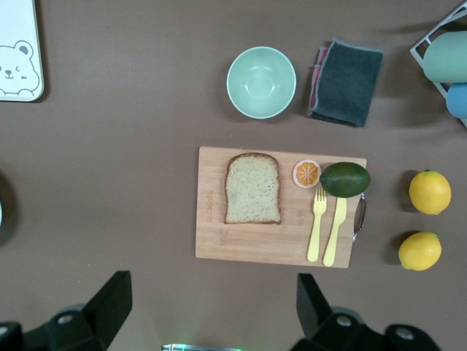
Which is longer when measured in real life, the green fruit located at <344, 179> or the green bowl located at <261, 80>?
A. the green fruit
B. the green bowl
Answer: B
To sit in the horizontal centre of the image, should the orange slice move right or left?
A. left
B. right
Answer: A
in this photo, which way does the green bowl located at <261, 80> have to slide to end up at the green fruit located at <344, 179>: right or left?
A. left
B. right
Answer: B
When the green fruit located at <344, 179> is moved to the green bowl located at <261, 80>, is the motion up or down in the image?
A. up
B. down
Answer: A
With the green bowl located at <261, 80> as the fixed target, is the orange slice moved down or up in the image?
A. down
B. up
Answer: B
